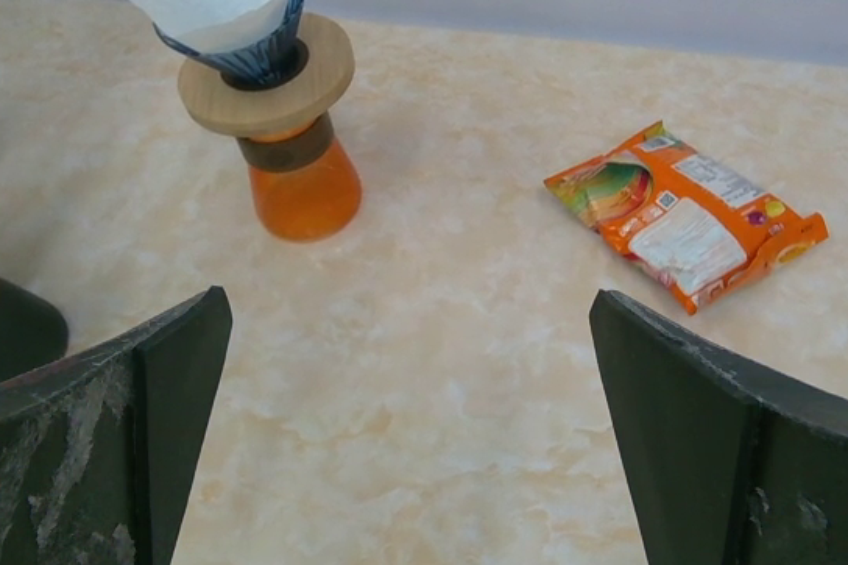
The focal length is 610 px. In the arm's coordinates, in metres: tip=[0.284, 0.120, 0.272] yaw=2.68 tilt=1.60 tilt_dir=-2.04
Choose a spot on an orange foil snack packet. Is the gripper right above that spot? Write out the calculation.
Orange foil snack packet: pixel (683, 216)
Where the gripper would land: (460, 559)
Gap right in the picture ~ 0.170 m
Gap up in the picture ~ 0.205 m
Picture right, in the arm's axes = (cos(yaw), sin(yaw)) = (cos(2.68), sin(2.68)) = (-0.895, 0.445)
Picture up, in the arm's axes = (-sin(yaw), cos(yaw)) = (-0.445, -0.895)
Move = gap right * picture right + gap up * picture up = 0.170 * (-0.895, 0.445) + 0.205 * (-0.445, -0.895) = (-0.243, -0.108) m
New position = tip + move = (0.284, 0.120) + (-0.243, -0.108) = (0.041, 0.012) m
Distance to move = sqrt((-0.243)**2 + (-0.108)**2) = 0.266 m
Lined up (within 0.02 m)? 0.266 >= 0.02, so no
